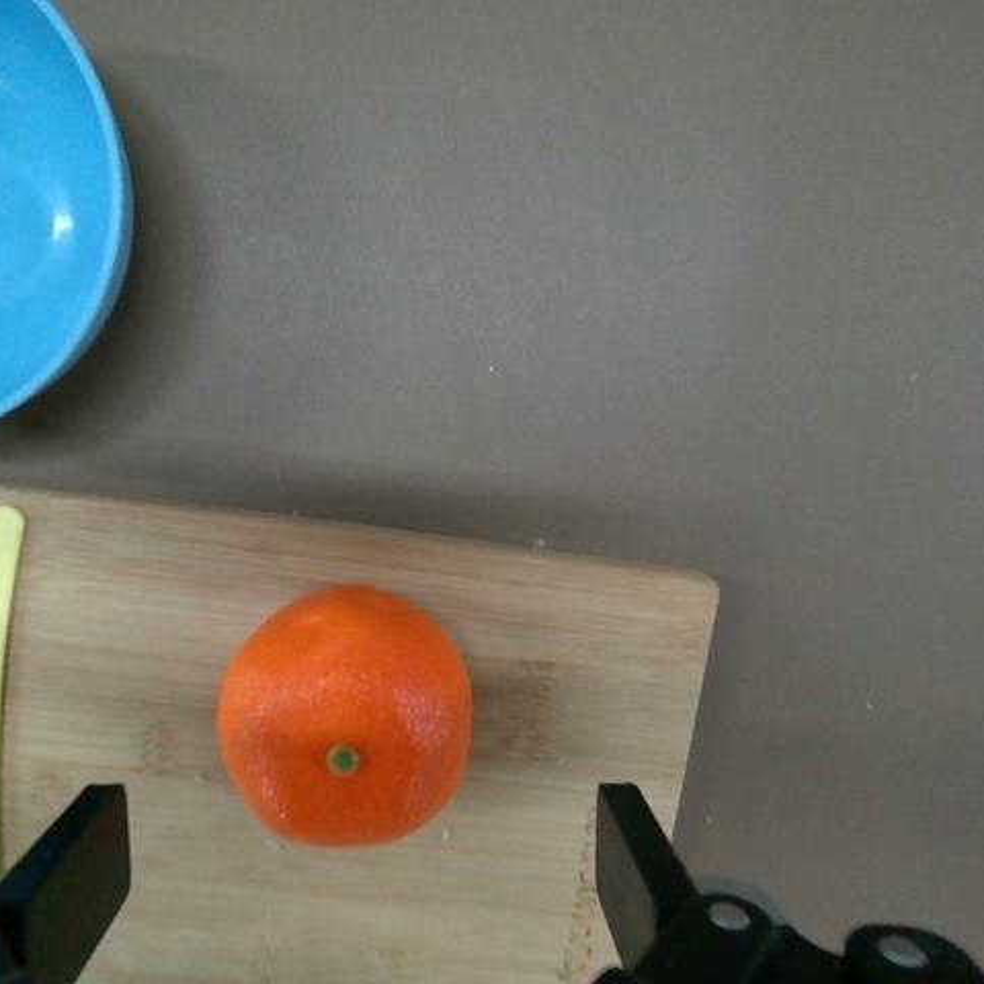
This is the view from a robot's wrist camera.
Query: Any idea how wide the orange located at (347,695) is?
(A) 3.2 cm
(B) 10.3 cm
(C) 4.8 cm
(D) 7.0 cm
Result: (D) 7.0 cm
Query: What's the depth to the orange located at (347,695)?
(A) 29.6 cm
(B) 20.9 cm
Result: (B) 20.9 cm
